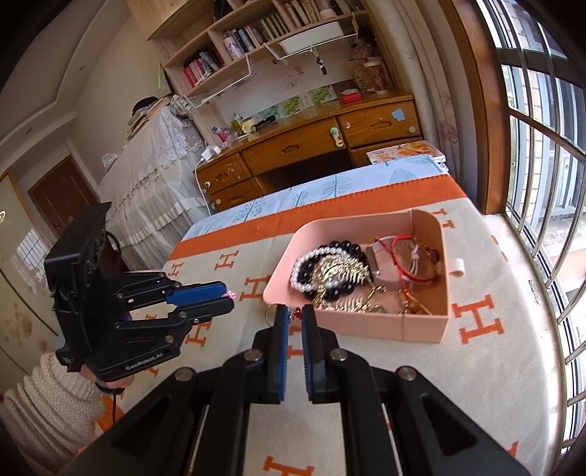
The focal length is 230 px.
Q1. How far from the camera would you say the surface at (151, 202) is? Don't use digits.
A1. One hundred twenty-seven centimetres

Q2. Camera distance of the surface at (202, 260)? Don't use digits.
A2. Forty-five centimetres

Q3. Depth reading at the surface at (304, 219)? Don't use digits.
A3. Thirty-nine centimetres

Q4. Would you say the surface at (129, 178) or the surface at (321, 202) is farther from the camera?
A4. The surface at (129, 178)

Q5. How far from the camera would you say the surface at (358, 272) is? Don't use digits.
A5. Twenty-three centimetres

